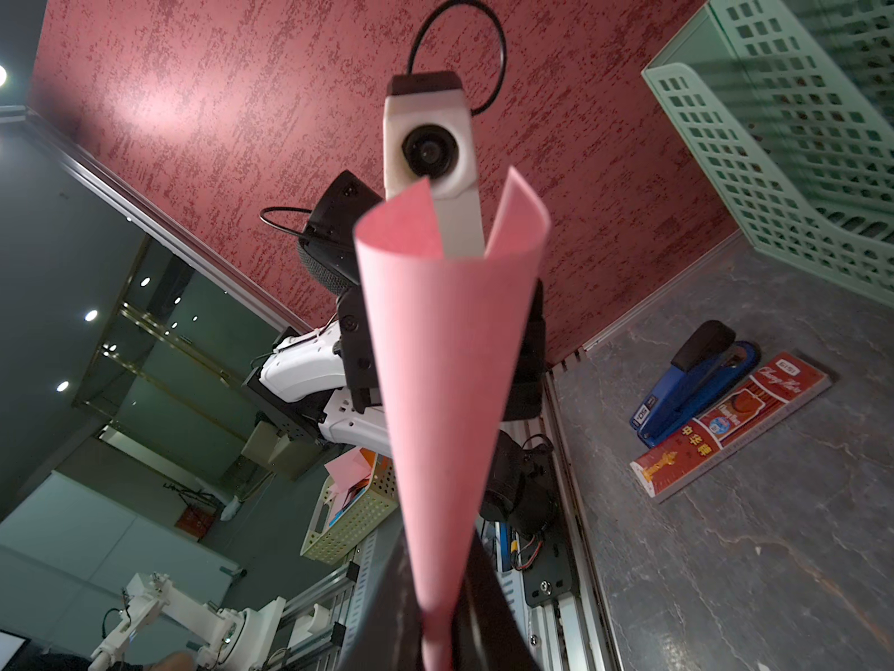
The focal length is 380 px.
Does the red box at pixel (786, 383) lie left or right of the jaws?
Right.
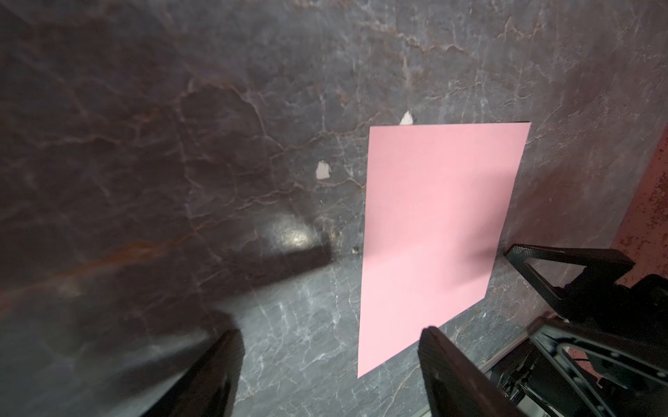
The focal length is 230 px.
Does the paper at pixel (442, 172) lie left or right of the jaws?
Right.
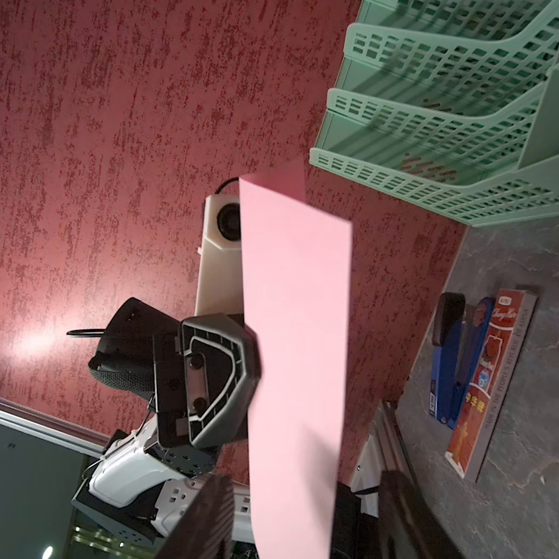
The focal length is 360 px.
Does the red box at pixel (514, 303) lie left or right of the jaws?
Right.
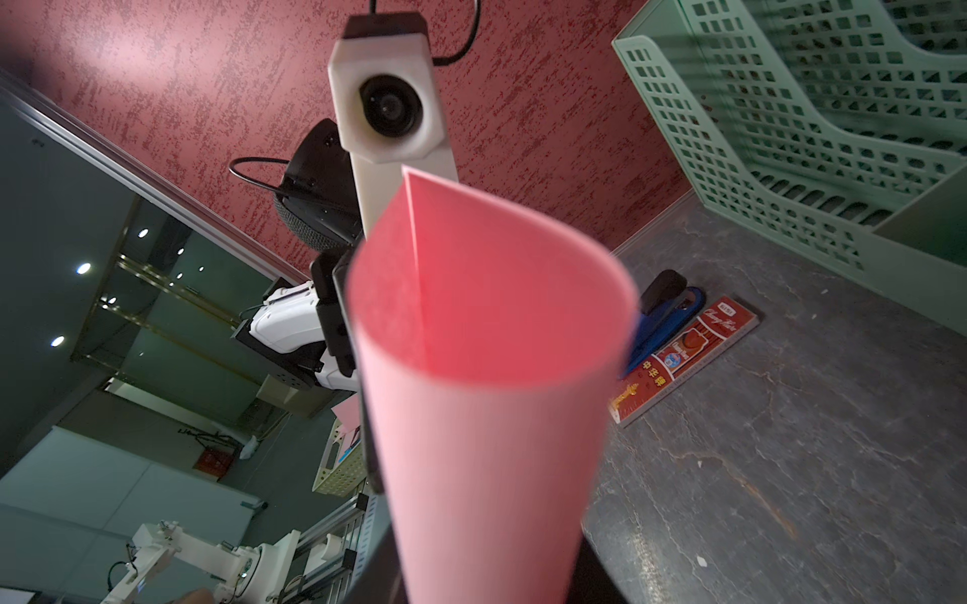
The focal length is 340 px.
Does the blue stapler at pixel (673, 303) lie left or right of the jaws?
Right.
